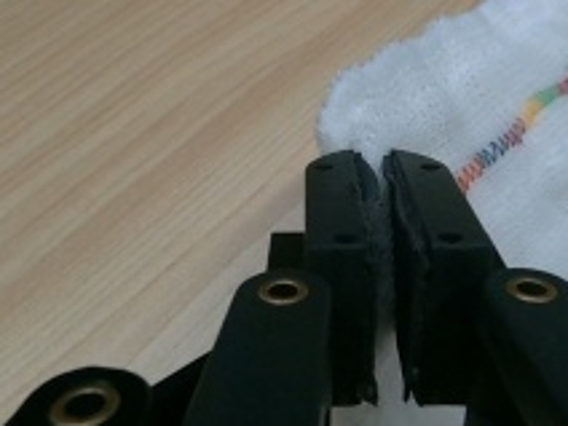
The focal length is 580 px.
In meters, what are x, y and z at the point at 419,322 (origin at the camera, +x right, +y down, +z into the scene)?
(0.020, 0.016, 0.083)

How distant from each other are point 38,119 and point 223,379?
18.4 cm

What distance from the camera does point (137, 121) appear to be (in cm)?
21.2

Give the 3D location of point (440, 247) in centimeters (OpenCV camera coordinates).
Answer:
(2.2, 0.5, 8.0)

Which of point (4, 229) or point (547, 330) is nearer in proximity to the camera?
point (547, 330)

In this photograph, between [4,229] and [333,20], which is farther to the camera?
[333,20]

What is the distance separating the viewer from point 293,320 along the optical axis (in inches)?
2.81

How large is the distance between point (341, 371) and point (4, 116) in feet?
0.605

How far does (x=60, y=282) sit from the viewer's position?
0.184 m

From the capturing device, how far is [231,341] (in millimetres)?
69

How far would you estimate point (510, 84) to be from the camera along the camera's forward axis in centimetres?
13.3

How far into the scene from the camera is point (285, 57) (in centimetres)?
21.8

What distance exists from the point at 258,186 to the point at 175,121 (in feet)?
0.139

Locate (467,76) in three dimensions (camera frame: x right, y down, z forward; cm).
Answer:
(4.2, -3.1, 13.1)

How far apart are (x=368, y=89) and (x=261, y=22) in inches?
4.48

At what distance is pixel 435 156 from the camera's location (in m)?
0.120

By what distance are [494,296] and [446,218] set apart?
1.6 cm

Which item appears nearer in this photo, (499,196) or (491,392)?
(491,392)

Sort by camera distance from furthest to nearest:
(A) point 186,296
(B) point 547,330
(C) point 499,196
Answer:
(A) point 186,296 → (C) point 499,196 → (B) point 547,330

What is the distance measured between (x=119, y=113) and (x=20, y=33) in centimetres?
6.6

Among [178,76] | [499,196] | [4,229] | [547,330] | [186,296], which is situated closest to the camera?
[547,330]

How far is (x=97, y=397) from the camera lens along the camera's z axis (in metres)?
0.066

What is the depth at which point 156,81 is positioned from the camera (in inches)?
8.68
